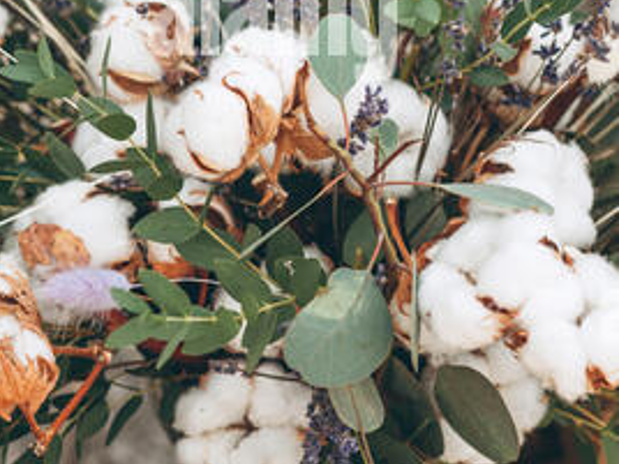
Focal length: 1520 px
**Question:** How wide is the green leaf at (340, 331), so I know how far to open the claw? Measure in centimetres. Number only.
**Answer:** 4.9

**Question:** What's the distance to the cotton boll at (548, 181) from the camera position? Measure in centimetres. Number only.
**Answer:** 64.3

**Question:** Could you estimate how far the green leaf at (340, 331) is from the camera? Measure in centimetres. Number only.
**Answer:** 61.3

**Question:** From the camera, how far is the brown cotton husk at (10, 379)? Measure in centimetres. Number only.
**Answer:** 59.4

